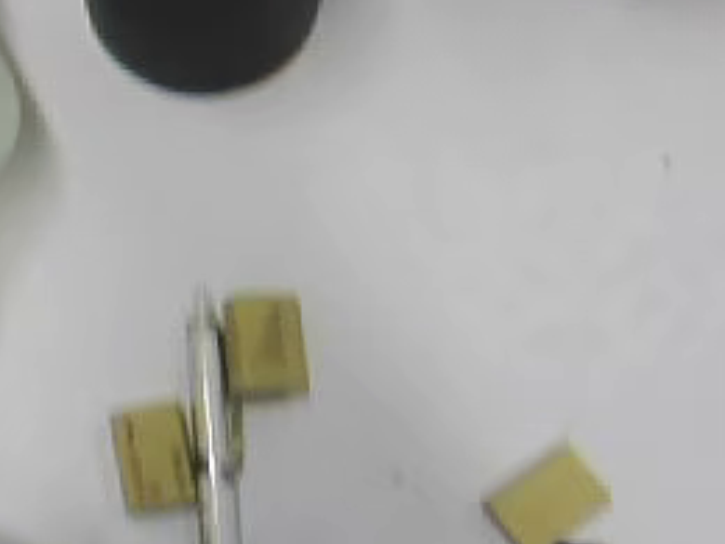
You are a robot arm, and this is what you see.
distance from camera to the surface at (388, 442)? Tell me briefly.
=> About 16.5 inches.
At what distance from the camera does the surface at (135, 218) appear? Tell me briefly.
=> 16.8 inches from the camera.
Estimate depth: the surface at (559, 143). Tell me briefly.
=> Roughly 17.8 inches.
Compute the norm of the vector from the surface at (232, 364) to the surface at (662, 414). Tell me briefly.
=> The distance is about 5.3 inches.
The surface at (662, 414): more than 13 inches from the lens or not?
=> yes
What's the depth to the surface at (642, 283)? Tell me briefly.
=> 17.5 inches, roughly.
